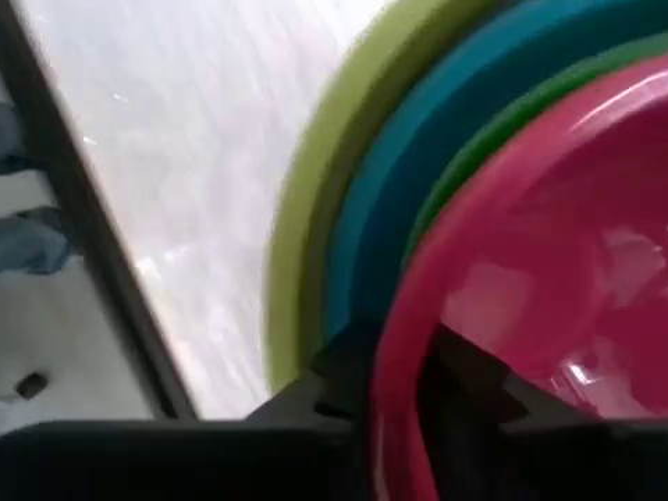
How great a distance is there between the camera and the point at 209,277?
6.96 inches

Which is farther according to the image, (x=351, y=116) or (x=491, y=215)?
(x=351, y=116)

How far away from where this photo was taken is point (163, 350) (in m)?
0.18

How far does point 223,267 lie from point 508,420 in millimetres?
136

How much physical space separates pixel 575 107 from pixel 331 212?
56 mm

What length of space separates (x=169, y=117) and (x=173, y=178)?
23mm

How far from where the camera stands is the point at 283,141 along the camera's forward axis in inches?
6.71

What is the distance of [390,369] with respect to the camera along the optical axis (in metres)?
0.08

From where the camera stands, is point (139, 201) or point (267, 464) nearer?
point (267, 464)

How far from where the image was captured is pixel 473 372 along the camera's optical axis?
0.07 m

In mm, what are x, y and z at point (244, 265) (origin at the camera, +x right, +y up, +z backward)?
(-34, -6, -175)

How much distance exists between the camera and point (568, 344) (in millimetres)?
116

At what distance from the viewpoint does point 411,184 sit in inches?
4.02

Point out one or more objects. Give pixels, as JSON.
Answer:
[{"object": "lime green outer bowl", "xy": [302, 238]}]

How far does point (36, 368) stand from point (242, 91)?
118.2cm

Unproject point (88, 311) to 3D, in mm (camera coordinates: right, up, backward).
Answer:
(-561, -138, -1047)

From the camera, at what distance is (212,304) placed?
0.585 ft

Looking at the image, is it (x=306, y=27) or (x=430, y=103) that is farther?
(x=306, y=27)
